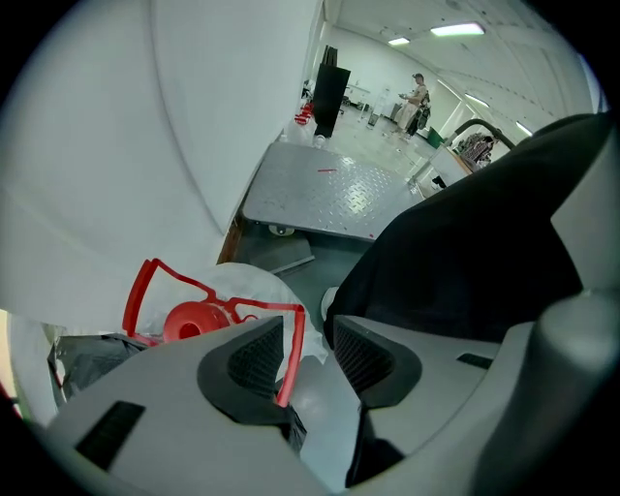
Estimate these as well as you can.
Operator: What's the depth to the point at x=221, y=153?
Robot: 38.1 cm.
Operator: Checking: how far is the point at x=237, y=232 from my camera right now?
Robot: 64.7 cm.
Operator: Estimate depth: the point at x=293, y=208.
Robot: 59.9 cm.
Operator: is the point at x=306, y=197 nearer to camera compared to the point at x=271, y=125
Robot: Yes.
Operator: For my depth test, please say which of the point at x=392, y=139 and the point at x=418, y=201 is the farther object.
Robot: The point at x=392, y=139.
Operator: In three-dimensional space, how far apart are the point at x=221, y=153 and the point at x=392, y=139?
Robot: 417.9 cm.
